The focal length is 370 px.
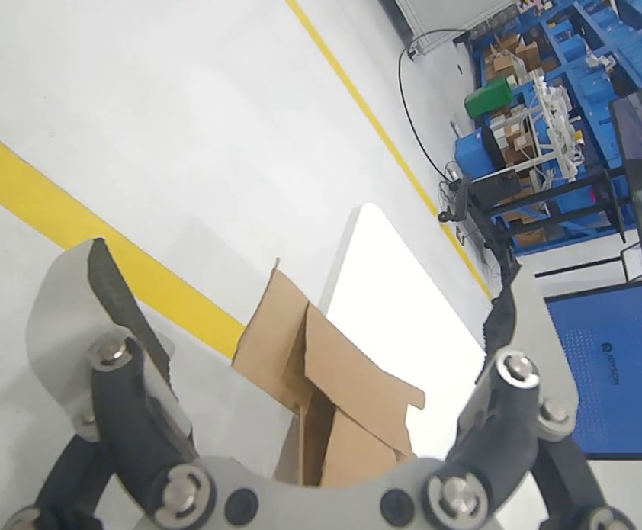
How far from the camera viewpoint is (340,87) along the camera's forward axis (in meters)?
1.782

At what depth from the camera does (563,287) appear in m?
3.730

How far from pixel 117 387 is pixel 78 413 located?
0.014 m

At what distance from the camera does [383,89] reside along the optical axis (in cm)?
222.9

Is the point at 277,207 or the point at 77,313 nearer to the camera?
the point at 77,313

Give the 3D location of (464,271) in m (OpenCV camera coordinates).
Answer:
(1.009, 0.048, 2.548)

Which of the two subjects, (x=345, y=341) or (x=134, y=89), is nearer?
(x=345, y=341)

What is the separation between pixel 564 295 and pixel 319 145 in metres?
3.549

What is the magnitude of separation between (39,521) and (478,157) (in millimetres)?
3369

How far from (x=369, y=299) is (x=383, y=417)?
0.107 metres

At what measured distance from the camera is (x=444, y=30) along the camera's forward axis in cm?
268.9

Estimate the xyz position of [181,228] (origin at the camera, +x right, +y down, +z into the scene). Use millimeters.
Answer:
(-354, -93, 920)

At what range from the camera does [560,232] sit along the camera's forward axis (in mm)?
3152

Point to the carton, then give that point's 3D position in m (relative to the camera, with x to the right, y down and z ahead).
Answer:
(332, 390), at (0.008, 0.088, 0.257)

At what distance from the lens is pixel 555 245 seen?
10.613ft

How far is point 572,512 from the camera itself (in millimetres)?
72

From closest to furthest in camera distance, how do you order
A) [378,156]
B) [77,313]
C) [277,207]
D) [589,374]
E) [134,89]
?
[77,313] → [134,89] → [277,207] → [378,156] → [589,374]

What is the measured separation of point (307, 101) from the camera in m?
1.521
